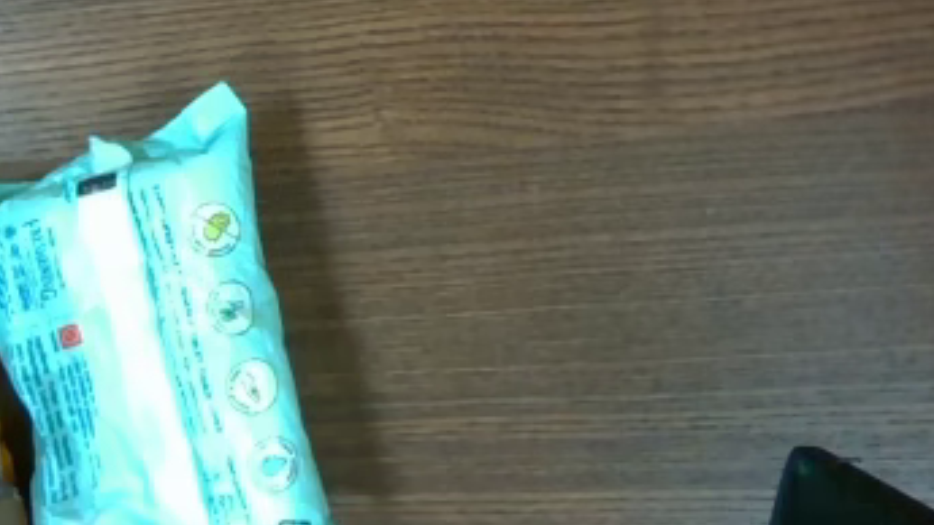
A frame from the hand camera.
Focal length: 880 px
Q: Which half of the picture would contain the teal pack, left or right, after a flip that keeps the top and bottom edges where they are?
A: Right.
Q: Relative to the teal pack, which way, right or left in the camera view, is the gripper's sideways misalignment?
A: Right.
